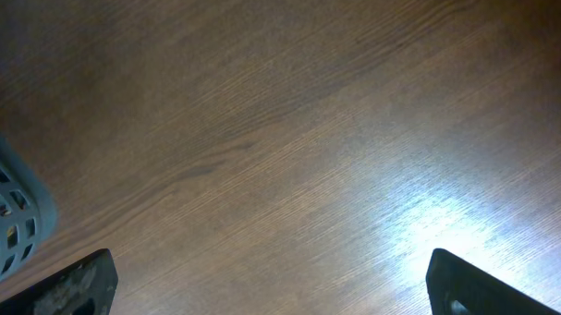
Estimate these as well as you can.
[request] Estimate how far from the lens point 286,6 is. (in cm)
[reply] 31.2cm.
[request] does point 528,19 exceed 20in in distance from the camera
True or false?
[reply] False.
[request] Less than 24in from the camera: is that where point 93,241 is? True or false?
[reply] True.
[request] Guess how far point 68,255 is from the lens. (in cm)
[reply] 33.1cm.
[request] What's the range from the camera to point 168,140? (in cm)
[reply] 32.2cm.
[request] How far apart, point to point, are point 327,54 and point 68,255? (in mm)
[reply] 363mm.
